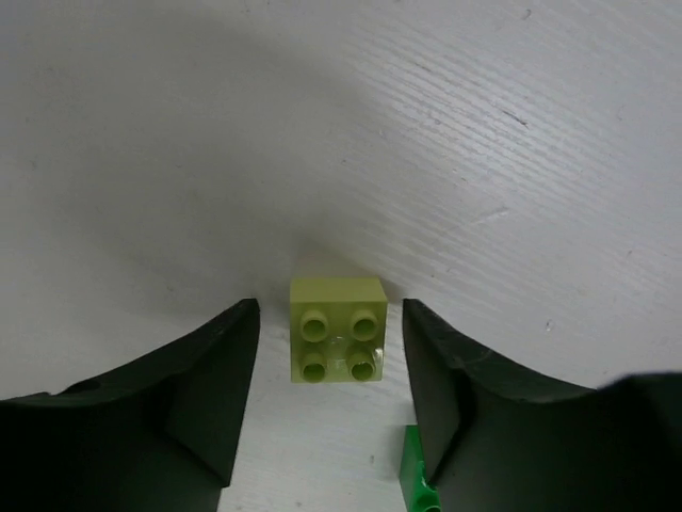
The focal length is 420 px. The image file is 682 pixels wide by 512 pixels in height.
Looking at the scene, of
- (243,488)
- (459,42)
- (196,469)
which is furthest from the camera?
(243,488)

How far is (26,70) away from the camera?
12.0cm

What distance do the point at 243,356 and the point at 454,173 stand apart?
0.091 metres

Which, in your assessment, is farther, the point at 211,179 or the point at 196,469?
the point at 211,179

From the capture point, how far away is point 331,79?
0.418ft

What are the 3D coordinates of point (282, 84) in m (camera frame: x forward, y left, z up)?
(0.127, 0.019, 0.054)

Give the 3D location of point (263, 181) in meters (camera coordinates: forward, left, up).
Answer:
(0.136, 0.026, 0.026)

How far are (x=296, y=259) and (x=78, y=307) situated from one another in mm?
79

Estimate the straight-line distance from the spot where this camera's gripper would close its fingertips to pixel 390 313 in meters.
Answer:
0.025

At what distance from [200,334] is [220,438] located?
1.06 inches

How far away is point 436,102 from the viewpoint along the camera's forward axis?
13.2 cm

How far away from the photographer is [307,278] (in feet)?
0.489

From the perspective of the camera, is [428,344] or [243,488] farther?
[243,488]

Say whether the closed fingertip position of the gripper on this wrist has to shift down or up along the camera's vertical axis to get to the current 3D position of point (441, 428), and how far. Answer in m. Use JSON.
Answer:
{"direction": "down", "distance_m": 0.019}

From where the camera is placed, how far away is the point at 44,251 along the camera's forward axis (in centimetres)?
13.8

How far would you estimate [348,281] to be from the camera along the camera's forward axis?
0.485 ft

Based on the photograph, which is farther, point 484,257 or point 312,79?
point 484,257

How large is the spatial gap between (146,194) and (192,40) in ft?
0.162

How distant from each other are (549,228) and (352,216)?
7.3cm

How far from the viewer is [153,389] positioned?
0.236ft

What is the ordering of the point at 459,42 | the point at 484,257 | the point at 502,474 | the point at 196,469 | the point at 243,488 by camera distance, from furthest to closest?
the point at 243,488 → the point at 484,257 → the point at 459,42 → the point at 196,469 → the point at 502,474

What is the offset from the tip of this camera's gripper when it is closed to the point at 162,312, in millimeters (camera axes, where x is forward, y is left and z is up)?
(0, 60, -2)

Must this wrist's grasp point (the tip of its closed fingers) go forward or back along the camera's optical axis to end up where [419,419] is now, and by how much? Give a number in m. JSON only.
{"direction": "back", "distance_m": 0.032}

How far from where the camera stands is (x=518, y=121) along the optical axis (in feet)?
0.448

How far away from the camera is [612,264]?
15.9 cm

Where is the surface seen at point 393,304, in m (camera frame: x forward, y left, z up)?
(0.157, -0.019, -0.016)

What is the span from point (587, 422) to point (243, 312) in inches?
4.14
